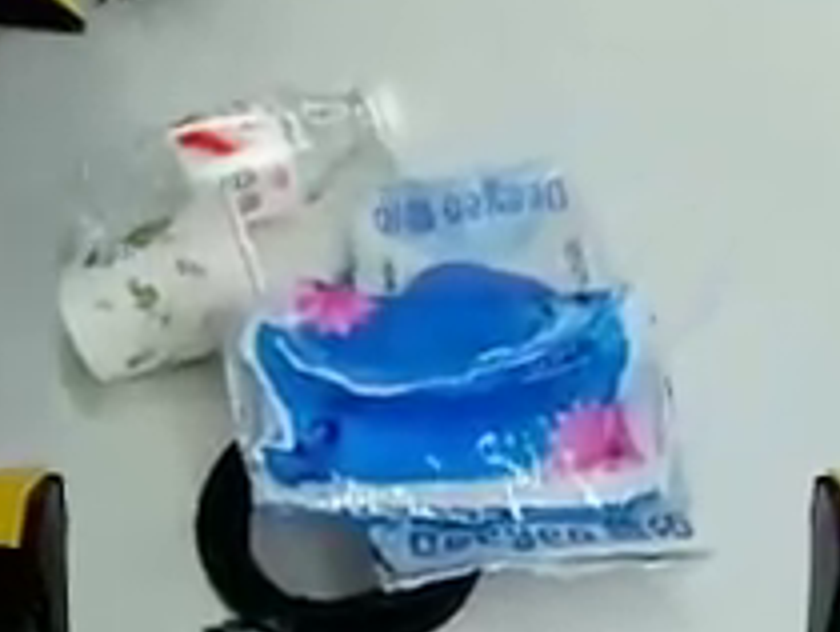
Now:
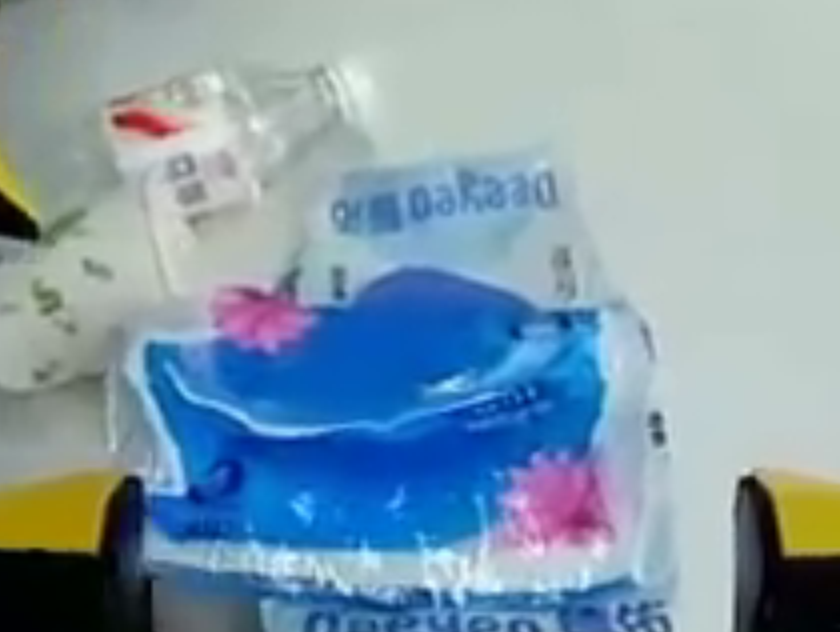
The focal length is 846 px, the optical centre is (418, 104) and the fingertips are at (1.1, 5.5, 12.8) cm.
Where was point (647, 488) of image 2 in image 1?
[666, 427]
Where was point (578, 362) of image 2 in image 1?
[606, 325]
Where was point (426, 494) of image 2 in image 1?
[495, 434]
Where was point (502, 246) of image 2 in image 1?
[521, 241]
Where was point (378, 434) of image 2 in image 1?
[453, 388]
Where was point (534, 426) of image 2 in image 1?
[574, 377]
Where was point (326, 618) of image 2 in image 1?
[425, 535]
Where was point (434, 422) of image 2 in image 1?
[497, 376]
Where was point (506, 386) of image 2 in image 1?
[549, 347]
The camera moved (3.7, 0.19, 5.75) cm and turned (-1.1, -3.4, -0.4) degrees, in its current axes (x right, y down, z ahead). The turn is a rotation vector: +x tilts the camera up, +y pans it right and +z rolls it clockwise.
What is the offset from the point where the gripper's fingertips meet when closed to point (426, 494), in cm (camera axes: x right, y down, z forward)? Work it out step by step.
In image 1: (495, 434)
Lens distortion: large, but it mostly cancels out here
Without the rotation = (495, 434) rotated by (1.1, 3.4, 0.4) degrees = (543, 418)
Disparity in x = 543 - 426 = 117 px
Pixels from centre = 543 - 418 = 125 px
Depth = (focal length × move right - pixels from centre × move ahead) / disparity = (846 × 3.7 - 125 × 5.75) / 117 = (3130.2 - 718.75) / 117 = 2411.45 / 117 = 20.6 cm
Right of the camera ≈ 0.2 cm
Down from the camera ≈ 10.3 cm
From the fingertips = (right, down, depth) - fingertips = (0.2, 10.3, 20.6) - (1.1, 5.5, 12.8) = (-0.9, 4.8, 7.8) cm
If I closed now, would that point be between the fingertips? no
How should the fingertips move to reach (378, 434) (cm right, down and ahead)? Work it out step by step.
In image 1: (453, 388)
Lens distortion: large, but it mostly cancels out here
Without the rotation = (453, 388) rotated by (1.1, 3.4, 0.4) degrees = (501, 372)
Disparity in x = 501 - 378 = 123 px
Pixels from centre = 501 - 418 = 83 px
Depth = (focal length × move right - pixels from centre × move ahead) / disparity = (846 × 3.7 - 83 × 5.75) / 123 = (3130.2 - 477.25) / 123 = 2652.95 / 123 = 21.6 cm
Right of the camera ≈ -1.1 cm
Down from the camera ≈ 8.9 cm
From the fingertips = (right, down, depth) - fingertips = (-1.1, 8.9, 21.6) - (1.1, 5.5, 12.8) = (-2.2, 3.4, 8.8) cm
If I closed now, would that point be between the fingertips? no
